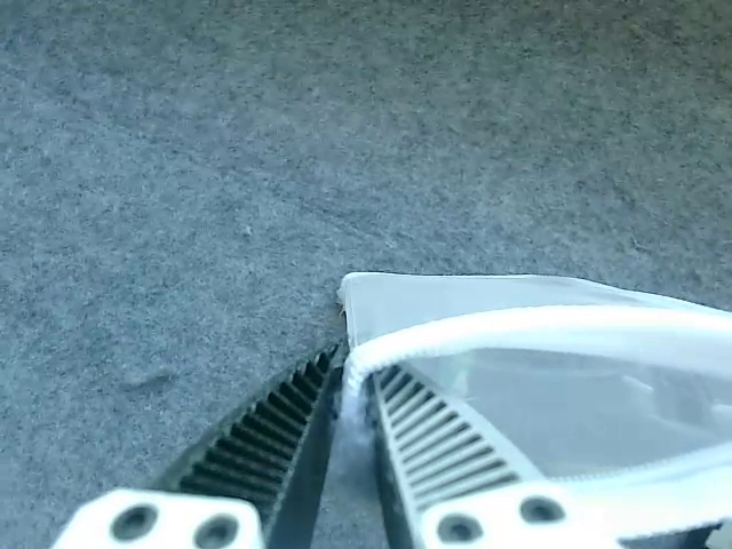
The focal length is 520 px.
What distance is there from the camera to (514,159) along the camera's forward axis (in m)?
0.343

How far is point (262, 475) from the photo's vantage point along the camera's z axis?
9.1 cm

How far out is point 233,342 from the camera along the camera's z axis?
308 millimetres

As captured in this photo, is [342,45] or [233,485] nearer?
[233,485]

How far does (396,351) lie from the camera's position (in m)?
0.121

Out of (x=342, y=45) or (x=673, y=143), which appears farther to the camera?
(x=342, y=45)

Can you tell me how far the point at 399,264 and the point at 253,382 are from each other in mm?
112

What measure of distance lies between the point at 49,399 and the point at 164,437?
0.237 ft

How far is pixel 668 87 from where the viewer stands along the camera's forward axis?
359mm

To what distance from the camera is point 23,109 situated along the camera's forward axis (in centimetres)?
36.5

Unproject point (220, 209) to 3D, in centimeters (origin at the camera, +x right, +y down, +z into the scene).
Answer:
(-9.5, -4.2, 33.6)

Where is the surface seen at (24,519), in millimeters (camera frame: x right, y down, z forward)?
(-186, 133, 279)

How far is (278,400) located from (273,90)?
0.990ft

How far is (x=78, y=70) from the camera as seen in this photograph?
1.229 ft

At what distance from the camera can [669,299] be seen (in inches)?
12.21

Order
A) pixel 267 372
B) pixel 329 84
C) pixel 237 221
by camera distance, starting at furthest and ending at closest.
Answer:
pixel 329 84, pixel 237 221, pixel 267 372

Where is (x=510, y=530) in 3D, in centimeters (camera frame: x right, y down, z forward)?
(2.0, 3.5, 7.2)

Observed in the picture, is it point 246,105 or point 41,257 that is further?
point 246,105

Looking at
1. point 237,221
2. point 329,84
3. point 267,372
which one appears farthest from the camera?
point 329,84

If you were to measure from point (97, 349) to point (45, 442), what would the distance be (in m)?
0.057

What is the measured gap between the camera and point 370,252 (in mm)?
324

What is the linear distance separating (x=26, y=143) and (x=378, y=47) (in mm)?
253
